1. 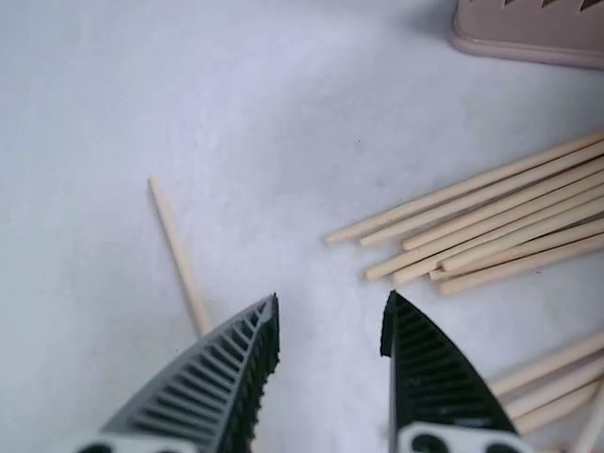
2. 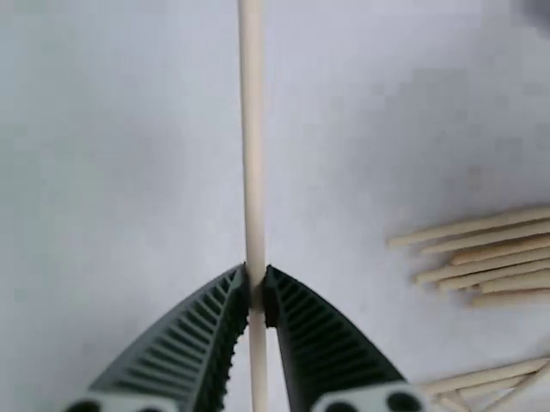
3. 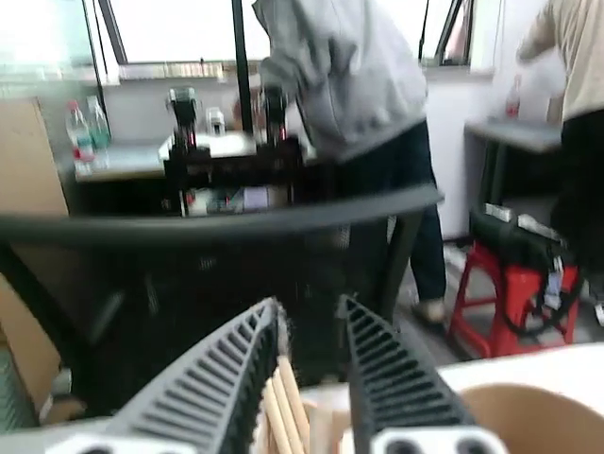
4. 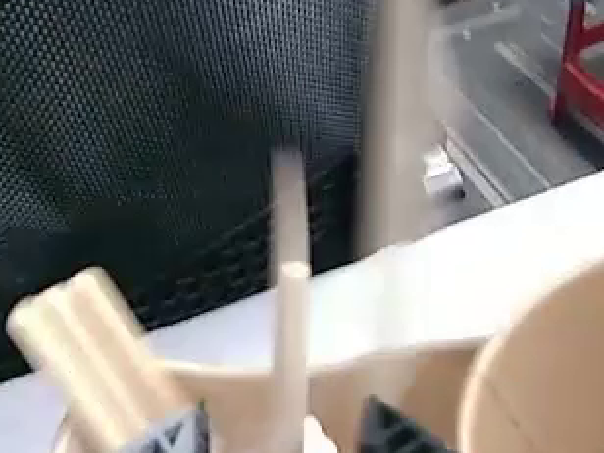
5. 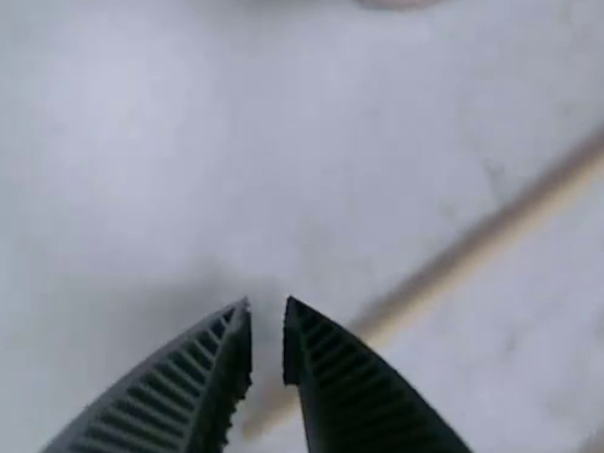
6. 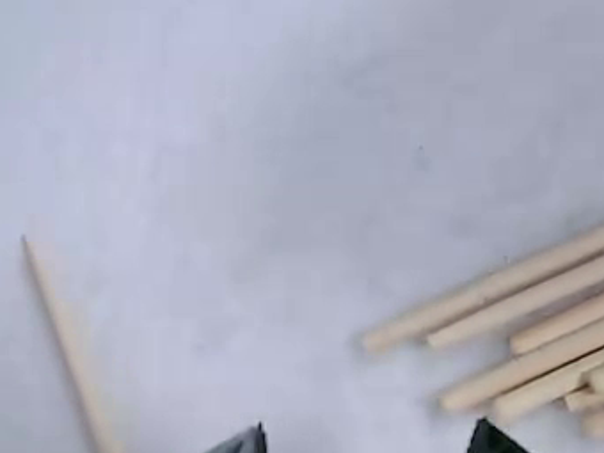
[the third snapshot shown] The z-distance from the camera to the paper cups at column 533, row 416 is 18.9 centimeters.
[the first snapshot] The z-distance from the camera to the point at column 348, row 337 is 18.2 centimeters.
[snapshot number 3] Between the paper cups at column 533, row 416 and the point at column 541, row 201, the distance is 247.8 centimeters.
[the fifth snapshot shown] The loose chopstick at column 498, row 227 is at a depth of 12.6 centimeters.
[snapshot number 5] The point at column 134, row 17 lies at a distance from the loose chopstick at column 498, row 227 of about 10.0 centimeters.
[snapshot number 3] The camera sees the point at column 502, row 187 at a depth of 225.6 centimeters.
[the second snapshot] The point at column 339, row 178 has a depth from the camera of 21.9 centimeters.
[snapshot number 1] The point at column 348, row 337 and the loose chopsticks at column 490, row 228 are 7.6 centimeters apart.
